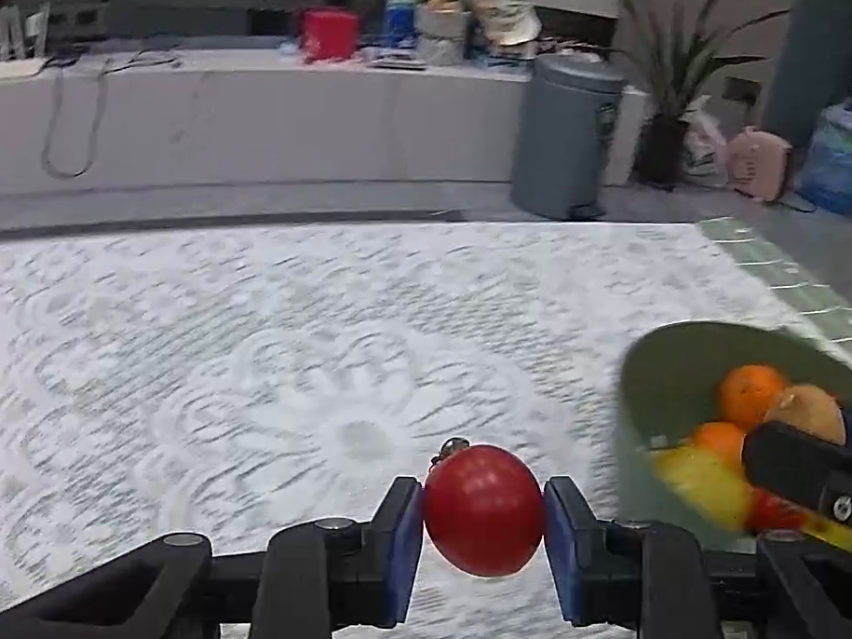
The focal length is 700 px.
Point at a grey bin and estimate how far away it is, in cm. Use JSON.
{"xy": [567, 121], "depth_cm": 168.7}
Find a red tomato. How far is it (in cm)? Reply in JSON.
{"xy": [484, 499], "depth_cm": 14.2}
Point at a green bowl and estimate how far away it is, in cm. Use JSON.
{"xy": [670, 377], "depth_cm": 40.5}
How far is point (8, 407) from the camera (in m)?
0.351
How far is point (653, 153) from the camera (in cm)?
213.8
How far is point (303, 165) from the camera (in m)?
1.722
